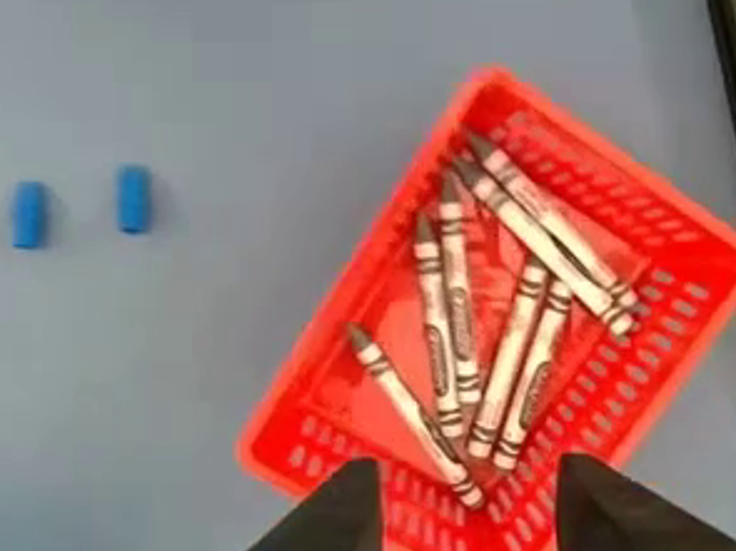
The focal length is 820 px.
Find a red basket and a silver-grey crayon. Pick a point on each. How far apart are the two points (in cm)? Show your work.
Red basket: pixel (323, 422), depth: about 32.5 cm
Silver-grey crayon: pixel (500, 163), depth: about 29.5 cm
Gap across the image: about 11.6 cm
Depth gap = 32.5 - 29.5 = 3.0 cm
Distance = sqrt(gap across the image^2 + depth gap^2) = sqrt(11.6^2 + 3.0^2) = 12.0 cm
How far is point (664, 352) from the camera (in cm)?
28.1
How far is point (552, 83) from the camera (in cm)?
30.4
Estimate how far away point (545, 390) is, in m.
0.325
